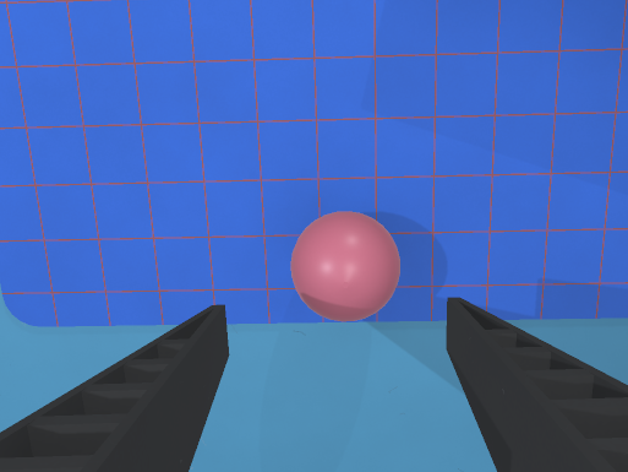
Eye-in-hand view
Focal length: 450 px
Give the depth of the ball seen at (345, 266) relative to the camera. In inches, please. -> 6.1 inches, roughly.
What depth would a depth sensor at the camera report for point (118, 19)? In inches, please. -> Point (118, 19) sits about 7.1 inches away.
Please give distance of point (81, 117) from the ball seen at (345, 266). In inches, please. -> Estimated: 5.1 inches.
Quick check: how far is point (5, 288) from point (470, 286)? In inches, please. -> approx 8.3 inches
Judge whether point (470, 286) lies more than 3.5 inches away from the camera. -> Yes.
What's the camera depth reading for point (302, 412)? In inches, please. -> Roughly 8.7 inches.
